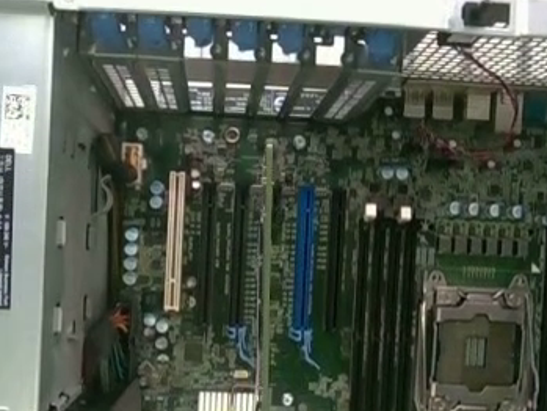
Query: Work out how far pixel x=474, y=179 is from the camera's viewpoint.
Result: The camera is 16.2 in from pixel x=474, y=179.
Query: What's the depth of pixel x=196, y=13 in this frame?
Result: It's about 9.8 in away.
Query: How far away does pixel x=456, y=195 sit from the point where this was shot?
Result: 16.1 in or so.
Query: What's the distance to pixel x=226, y=88 from the camera position?
Result: Pixel x=226, y=88 sits about 13.4 in away.
Query: distance from camera to pixel x=86, y=174?
Result: Looks like 12.7 in.
Query: I'd like to know the distance between pixel x=49, y=240 and pixel x=456, y=195.
Result: Around 10.4 in, point to point.
